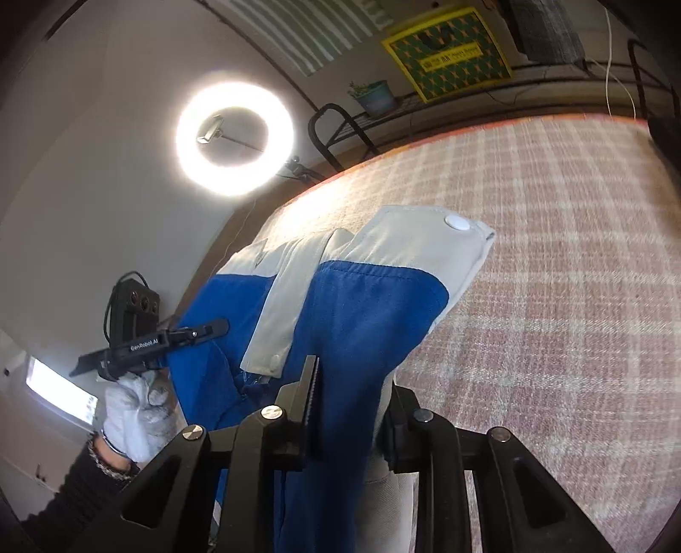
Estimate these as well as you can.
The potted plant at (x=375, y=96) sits 76 centimetres from the camera.
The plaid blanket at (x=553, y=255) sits 15 centimetres from the camera.
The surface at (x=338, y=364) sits 11 centimetres from the camera.
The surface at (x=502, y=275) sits 17 centimetres from the camera.
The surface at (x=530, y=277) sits 16 centimetres from the camera.
